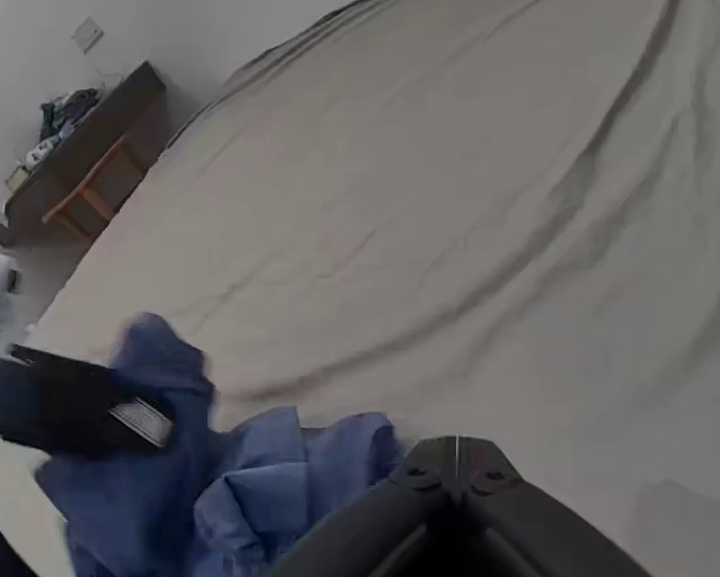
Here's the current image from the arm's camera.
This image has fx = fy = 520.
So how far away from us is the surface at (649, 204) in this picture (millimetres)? ~318 mm
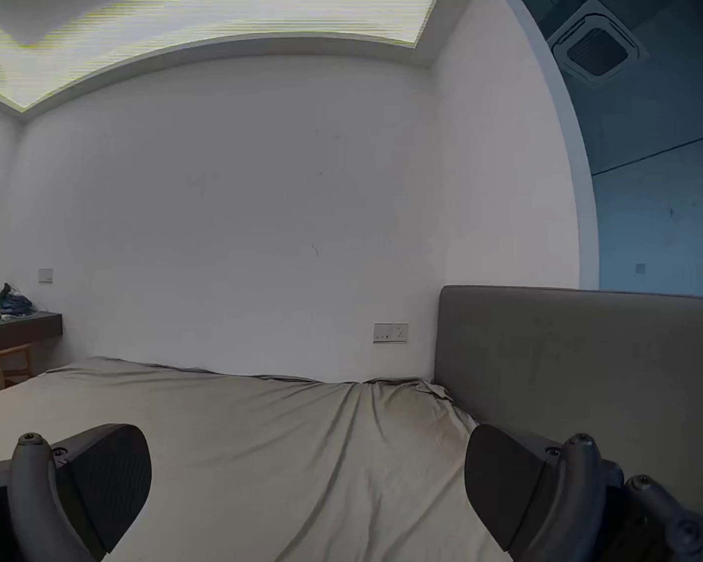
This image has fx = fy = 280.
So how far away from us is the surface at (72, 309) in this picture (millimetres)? ~1125 mm
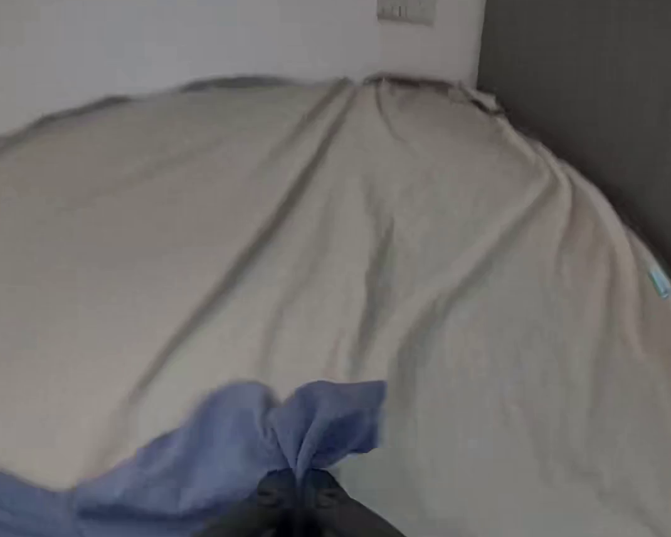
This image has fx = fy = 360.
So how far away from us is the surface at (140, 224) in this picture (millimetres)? ~399 mm
